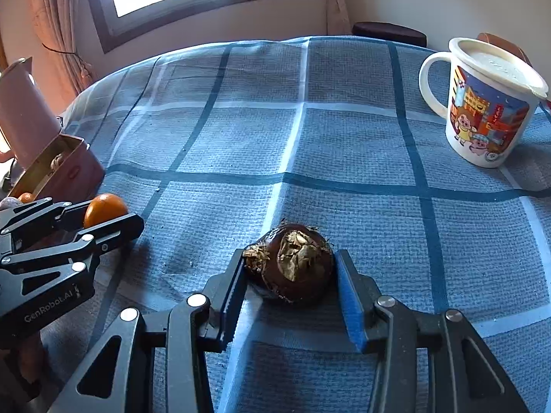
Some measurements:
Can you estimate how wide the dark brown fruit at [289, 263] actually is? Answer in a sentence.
The real-world width of the dark brown fruit at [289, 263] is close to 3.8 centimetres.
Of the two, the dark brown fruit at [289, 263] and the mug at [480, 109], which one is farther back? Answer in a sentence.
Of the dark brown fruit at [289, 263] and the mug at [480, 109], the more distant from the viewpoint is the mug.
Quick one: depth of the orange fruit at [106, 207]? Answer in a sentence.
The orange fruit at [106, 207] has a depth from the camera of 12.9 centimetres.
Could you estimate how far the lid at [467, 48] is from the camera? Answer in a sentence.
The distance between the lens and the lid at [467, 48] is 13.2 centimetres.
